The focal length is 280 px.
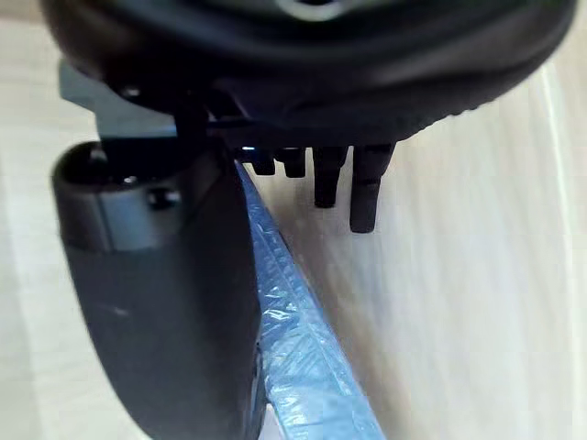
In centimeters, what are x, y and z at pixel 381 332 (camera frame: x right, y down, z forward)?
(5.2, 6.8, 17.3)

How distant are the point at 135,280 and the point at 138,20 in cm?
4.0

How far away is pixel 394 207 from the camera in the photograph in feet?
0.516

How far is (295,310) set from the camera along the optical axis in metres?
0.106

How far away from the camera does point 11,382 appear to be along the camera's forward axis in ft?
0.825

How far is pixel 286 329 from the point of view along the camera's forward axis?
0.104 meters

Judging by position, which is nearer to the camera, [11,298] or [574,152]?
[574,152]

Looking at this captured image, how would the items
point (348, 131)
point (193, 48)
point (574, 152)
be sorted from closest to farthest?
point (193, 48) → point (348, 131) → point (574, 152)

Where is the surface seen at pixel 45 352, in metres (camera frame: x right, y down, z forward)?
(-0.249, 0.127, 0.268)

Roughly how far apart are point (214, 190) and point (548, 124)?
0.404ft

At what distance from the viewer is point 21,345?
0.847 feet

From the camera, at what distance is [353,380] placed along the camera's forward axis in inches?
4.05

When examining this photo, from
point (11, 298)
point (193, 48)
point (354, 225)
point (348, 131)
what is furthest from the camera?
point (11, 298)

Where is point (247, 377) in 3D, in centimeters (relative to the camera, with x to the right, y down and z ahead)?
(-1.4, 4.1, 7.5)

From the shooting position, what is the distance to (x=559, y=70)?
98 mm

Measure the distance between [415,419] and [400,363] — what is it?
3.1cm

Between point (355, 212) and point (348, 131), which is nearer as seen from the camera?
point (348, 131)

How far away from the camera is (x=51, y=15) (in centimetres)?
4.0

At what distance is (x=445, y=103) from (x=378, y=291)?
0.453ft

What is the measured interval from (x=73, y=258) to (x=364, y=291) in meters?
0.159

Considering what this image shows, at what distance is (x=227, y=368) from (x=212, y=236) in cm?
3.3

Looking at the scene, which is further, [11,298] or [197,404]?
[11,298]

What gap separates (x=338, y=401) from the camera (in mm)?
99
